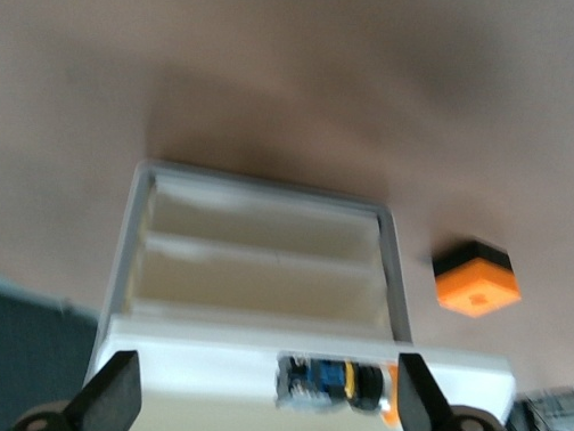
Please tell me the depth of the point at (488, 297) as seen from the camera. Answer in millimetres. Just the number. 560
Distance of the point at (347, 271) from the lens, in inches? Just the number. 18.2
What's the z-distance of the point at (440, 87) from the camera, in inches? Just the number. 14.5
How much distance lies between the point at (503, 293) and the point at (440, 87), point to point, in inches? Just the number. 12.4
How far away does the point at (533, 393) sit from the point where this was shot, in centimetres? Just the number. 118.9
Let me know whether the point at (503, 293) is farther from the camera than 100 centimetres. No
